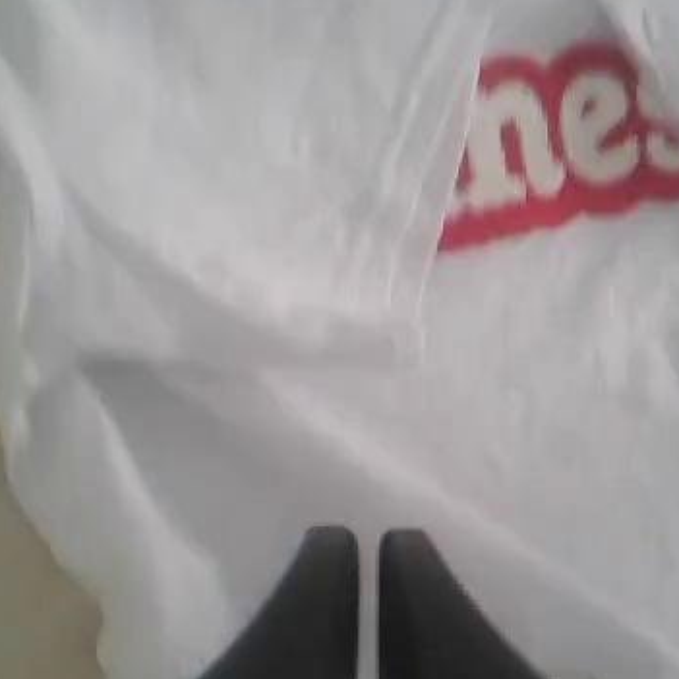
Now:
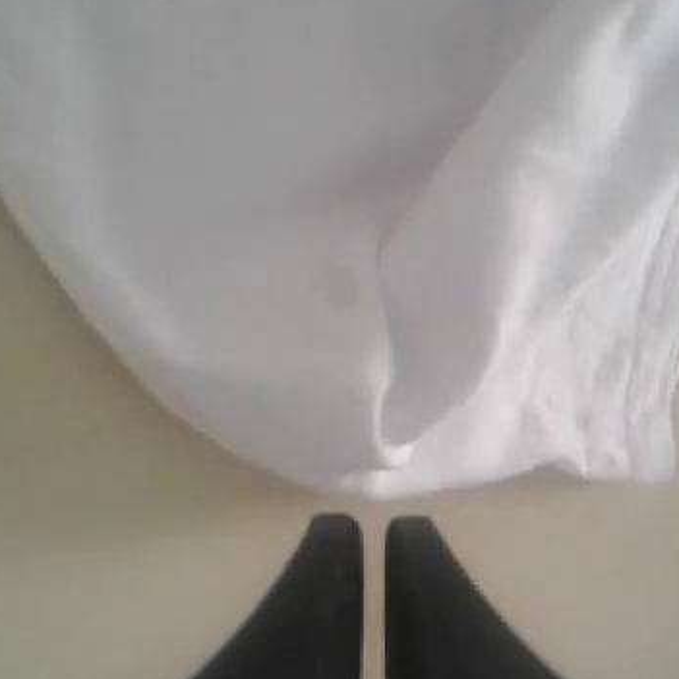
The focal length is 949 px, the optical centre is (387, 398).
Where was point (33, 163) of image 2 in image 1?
out of view
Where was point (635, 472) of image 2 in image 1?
out of view
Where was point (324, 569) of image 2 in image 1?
on the gripper
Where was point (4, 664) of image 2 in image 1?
out of view
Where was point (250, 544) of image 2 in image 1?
out of view
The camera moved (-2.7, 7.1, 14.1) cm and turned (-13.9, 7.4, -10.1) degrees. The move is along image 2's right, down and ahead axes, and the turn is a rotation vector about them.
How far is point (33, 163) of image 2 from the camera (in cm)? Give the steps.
Same point in image 1: out of view, so can't triangulate
Depth by eye ~ 16.7 cm
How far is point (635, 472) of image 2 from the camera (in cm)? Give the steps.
Same point in image 1: out of view, so can't triangulate
Depth by eye ~ 29.6 cm
